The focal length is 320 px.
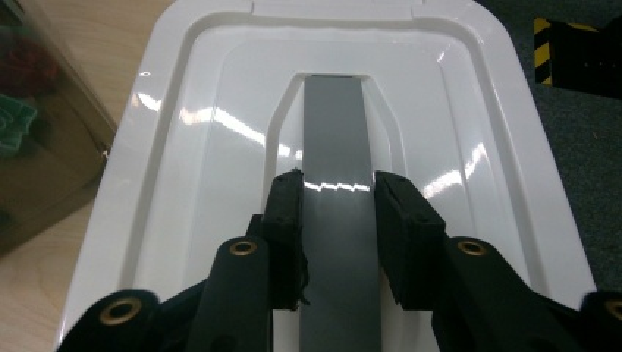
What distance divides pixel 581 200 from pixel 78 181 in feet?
3.770

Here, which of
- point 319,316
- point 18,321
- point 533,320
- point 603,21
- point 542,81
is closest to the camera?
point 533,320

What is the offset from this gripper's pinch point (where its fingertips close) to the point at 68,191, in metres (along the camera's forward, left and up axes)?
(0.067, 0.147, 0.000)

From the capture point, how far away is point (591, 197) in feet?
2.937

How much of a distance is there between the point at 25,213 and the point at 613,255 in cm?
116.6

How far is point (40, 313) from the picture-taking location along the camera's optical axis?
0.531 feet

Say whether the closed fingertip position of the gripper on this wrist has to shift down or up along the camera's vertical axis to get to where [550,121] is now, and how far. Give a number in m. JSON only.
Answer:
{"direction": "up", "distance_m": 0.187}

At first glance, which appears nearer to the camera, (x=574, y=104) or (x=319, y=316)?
(x=319, y=316)

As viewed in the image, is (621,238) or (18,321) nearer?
(18,321)

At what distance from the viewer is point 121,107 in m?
0.221

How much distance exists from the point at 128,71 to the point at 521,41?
1.372 m

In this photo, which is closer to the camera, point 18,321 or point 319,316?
point 319,316

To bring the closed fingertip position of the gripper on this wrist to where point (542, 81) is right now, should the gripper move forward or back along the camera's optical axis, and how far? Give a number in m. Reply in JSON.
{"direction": "forward", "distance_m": 0.964}

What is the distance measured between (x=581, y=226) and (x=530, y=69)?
1.854 ft

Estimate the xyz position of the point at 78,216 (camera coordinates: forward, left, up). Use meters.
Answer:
(0.185, 0.136, -0.023)

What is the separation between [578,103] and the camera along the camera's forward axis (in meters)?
1.045

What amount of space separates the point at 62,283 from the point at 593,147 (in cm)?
129.0

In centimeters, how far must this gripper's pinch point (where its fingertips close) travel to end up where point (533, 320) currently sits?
7.0

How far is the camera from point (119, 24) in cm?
26.1

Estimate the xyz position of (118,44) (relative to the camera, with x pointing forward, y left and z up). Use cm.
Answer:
(25.0, 15.2, 10.5)

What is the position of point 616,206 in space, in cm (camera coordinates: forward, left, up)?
(88.4, -85.9, -8.2)

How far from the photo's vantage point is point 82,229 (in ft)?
0.596

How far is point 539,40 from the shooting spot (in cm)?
117.1

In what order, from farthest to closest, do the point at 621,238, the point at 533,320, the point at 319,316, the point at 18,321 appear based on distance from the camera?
the point at 621,238 > the point at 18,321 > the point at 319,316 > the point at 533,320

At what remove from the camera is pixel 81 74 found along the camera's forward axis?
0.770ft

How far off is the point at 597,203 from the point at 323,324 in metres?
1.141

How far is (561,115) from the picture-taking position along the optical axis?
3.348ft
